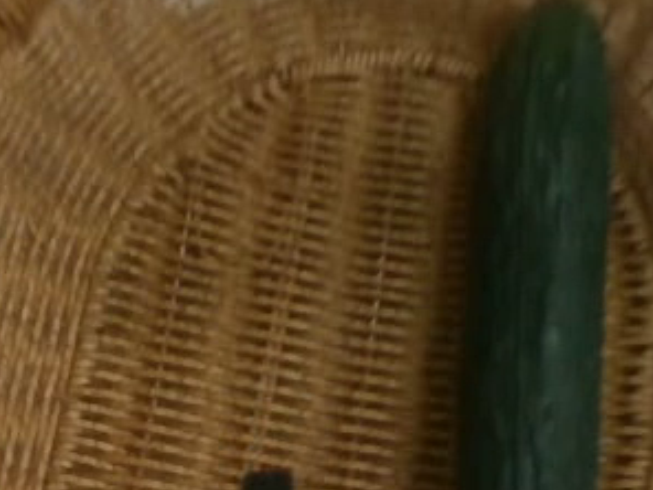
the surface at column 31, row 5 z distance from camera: 0.385 metres
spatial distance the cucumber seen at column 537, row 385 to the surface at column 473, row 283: 0.039 metres
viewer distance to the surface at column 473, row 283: 0.360 metres
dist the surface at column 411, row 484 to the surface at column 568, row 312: 0.071 metres
